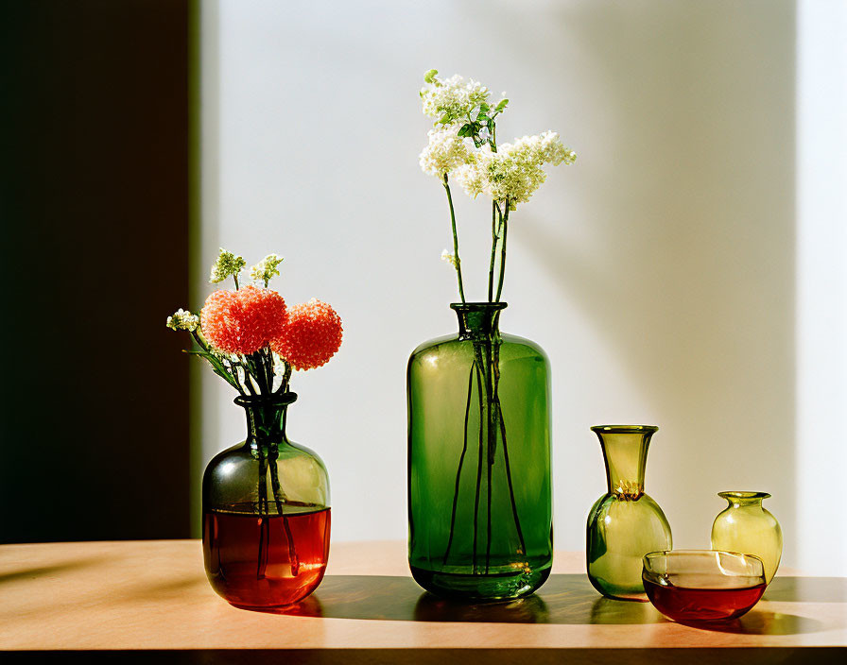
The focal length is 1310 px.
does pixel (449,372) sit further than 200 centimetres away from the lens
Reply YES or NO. NO
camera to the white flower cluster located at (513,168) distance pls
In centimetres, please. Looks like 131.0 centimetres.
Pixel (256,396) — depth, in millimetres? The camera is 1325 millimetres from pixel (256,396).
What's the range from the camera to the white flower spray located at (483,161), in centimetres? Maybe 132.2 centimetres.
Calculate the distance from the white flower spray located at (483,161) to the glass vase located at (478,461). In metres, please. approx 0.305 metres
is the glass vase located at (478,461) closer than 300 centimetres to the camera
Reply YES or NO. YES
